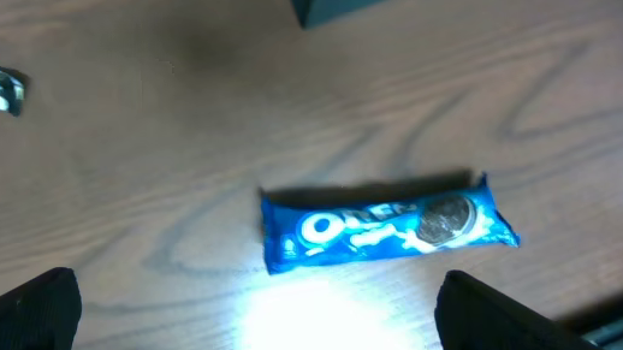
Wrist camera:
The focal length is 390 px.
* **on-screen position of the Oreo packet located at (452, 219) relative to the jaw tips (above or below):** above
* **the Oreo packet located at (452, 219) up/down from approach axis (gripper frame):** 9.1 cm down
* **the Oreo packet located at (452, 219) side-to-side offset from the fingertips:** 14.0 cm to the right
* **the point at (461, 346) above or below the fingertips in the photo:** below
